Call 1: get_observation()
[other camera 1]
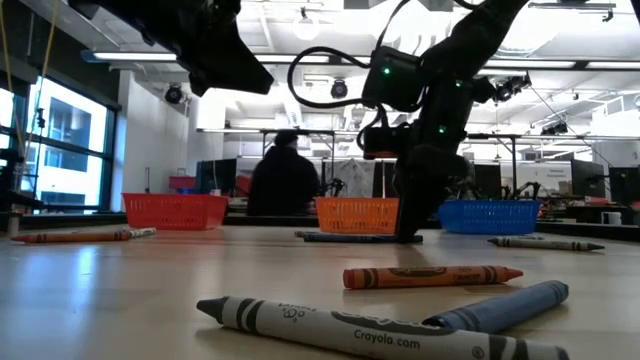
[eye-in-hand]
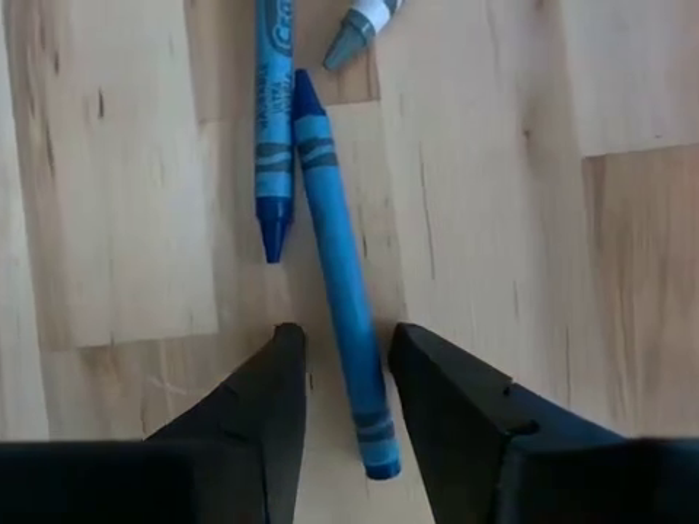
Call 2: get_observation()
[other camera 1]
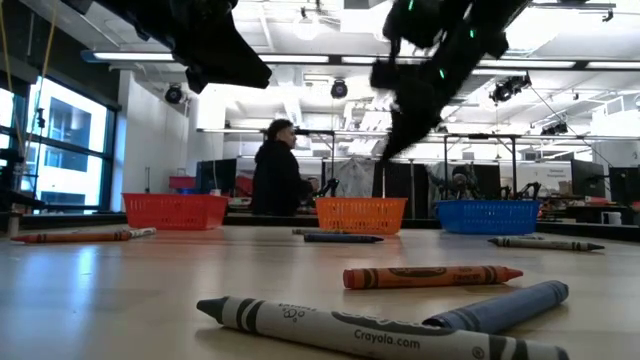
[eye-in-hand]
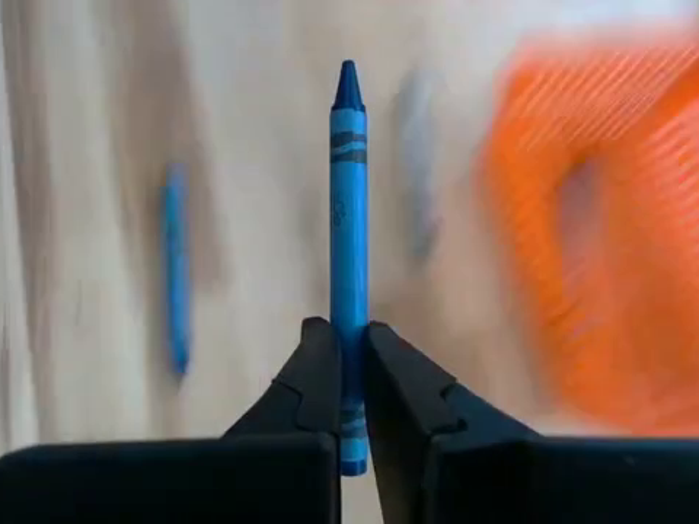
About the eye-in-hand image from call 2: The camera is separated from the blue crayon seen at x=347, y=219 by 4 inches.
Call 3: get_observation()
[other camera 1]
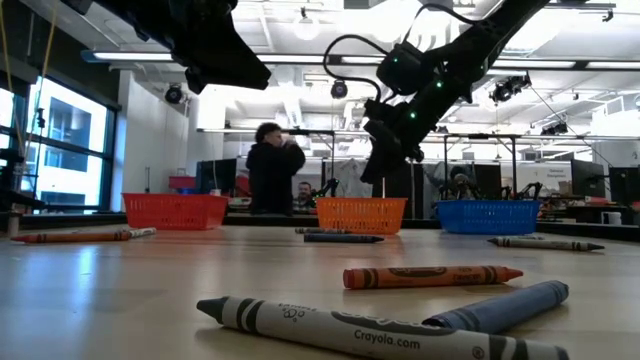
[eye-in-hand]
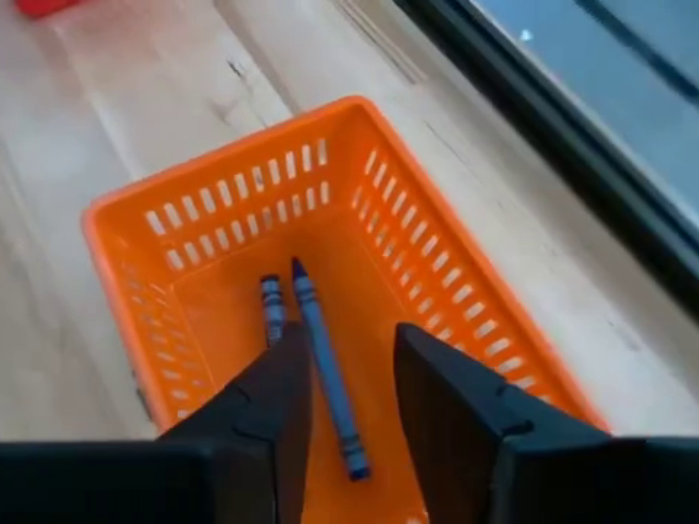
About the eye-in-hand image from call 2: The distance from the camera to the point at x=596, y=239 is 9 inches.
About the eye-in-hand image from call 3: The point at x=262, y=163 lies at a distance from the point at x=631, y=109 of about 9 inches.
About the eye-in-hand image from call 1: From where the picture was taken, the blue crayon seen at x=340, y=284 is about 4 inches away.
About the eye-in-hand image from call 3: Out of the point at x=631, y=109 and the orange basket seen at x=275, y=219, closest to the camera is the orange basket seen at x=275, y=219.
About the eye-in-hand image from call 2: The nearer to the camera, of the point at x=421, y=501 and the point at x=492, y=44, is the point at x=421, y=501.
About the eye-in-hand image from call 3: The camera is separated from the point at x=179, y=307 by 8 inches.
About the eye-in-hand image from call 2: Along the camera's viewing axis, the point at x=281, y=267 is 8 inches out.
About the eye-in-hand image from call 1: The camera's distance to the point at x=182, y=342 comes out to 4 inches.
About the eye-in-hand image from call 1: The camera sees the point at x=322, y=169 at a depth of 4 inches.
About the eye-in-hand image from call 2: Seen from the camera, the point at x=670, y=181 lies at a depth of 9 inches.
